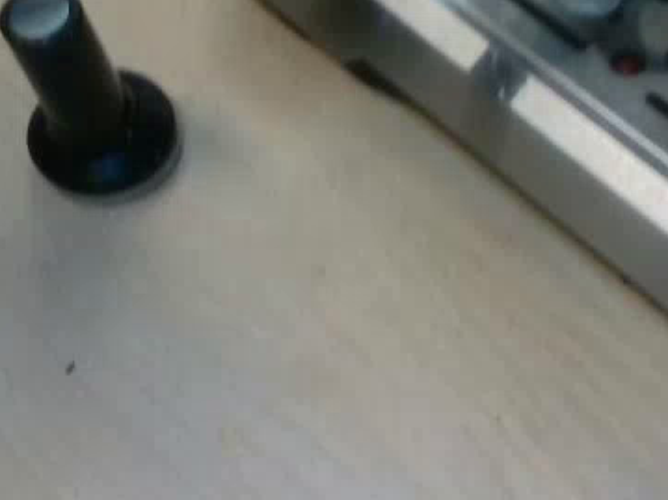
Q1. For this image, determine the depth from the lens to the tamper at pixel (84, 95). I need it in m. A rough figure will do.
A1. around 0.36 meters

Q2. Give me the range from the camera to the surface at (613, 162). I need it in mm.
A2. around 319 millimeters

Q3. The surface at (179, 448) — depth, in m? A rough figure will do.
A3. around 0.34 meters

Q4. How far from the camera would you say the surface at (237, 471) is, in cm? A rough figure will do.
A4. around 34 centimeters

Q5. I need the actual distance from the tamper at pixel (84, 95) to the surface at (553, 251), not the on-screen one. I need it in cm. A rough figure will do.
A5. around 15 centimeters

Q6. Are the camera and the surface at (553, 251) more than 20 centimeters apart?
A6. yes

